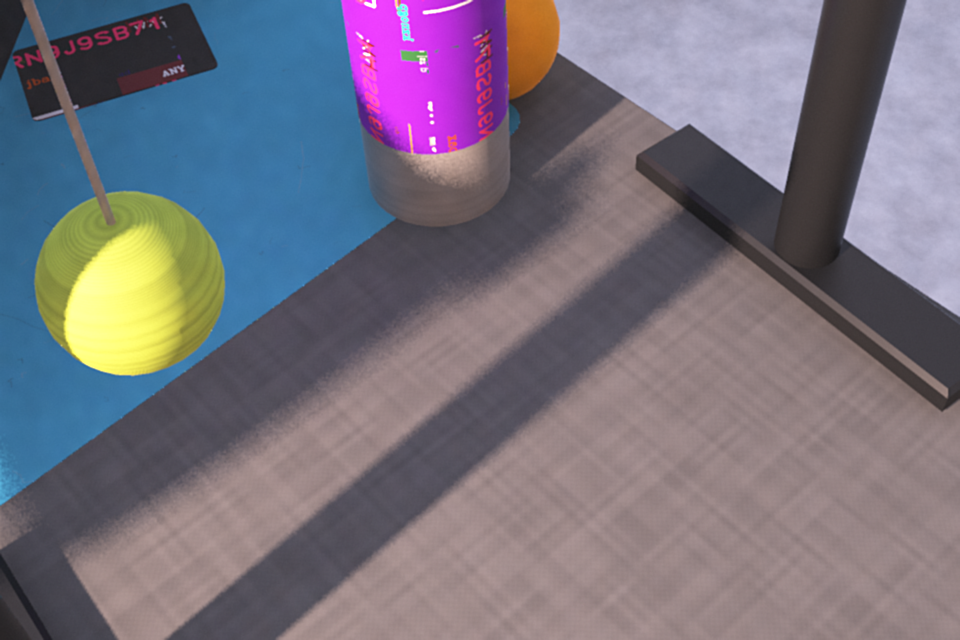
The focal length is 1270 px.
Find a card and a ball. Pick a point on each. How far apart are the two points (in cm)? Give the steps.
Card: pixel (116, 60), depth ≈ 59.2 cm
Ball: pixel (130, 284), depth ≈ 25.8 cm
Offset across the image ≈ 15.0 cm
Depth offset = 59.2 - 25.8 = 33.4 cm
Straight-line distance = sqrt(offset across the image^2 + depth offset^2) = sqrt(15.0^2 + 33.4^2) = 36.6 cm
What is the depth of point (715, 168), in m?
0.52
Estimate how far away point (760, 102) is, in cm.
192.3
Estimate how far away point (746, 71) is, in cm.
196.9
